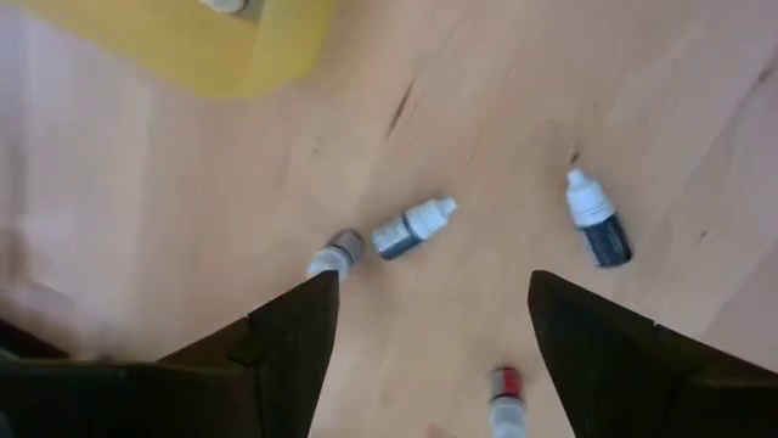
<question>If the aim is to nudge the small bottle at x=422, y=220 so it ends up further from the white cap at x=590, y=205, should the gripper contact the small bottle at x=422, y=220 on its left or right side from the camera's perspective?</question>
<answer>right</answer>
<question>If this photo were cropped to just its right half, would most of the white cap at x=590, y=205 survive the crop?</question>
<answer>yes</answer>
